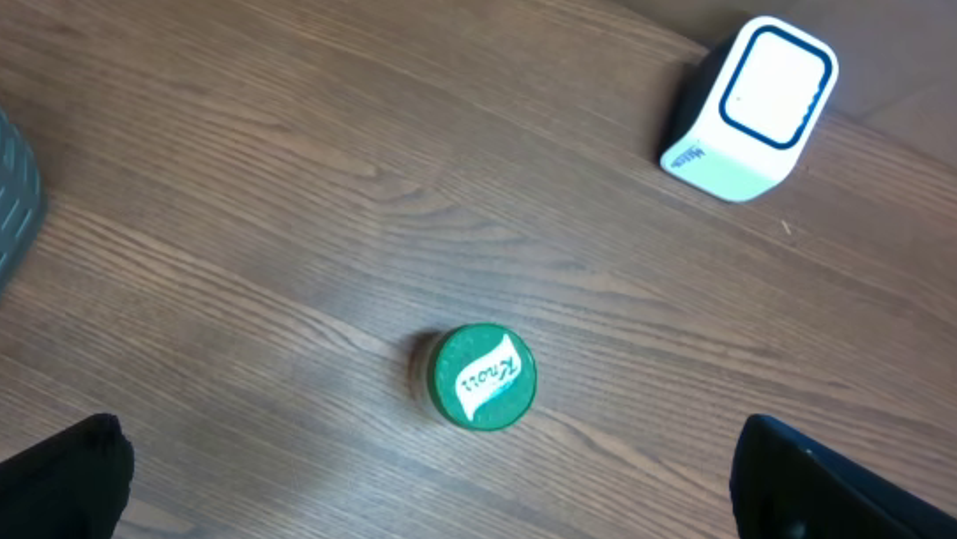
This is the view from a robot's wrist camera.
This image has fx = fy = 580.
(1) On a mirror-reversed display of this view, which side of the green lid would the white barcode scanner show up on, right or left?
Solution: left
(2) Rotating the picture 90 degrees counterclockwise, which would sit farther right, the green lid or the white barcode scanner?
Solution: the green lid
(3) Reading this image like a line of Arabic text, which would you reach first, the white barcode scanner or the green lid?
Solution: the white barcode scanner
